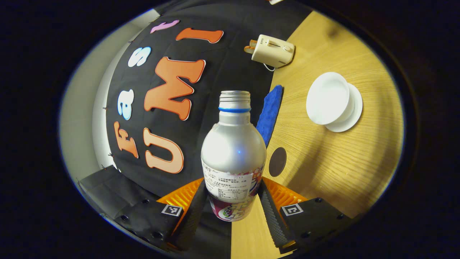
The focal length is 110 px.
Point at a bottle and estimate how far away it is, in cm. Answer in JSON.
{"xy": [234, 149], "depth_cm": 8.5}
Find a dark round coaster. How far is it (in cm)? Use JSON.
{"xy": [277, 164], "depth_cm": 27.0}
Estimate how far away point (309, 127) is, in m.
0.191
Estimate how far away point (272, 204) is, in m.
0.076
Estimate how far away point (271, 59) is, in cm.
35.4
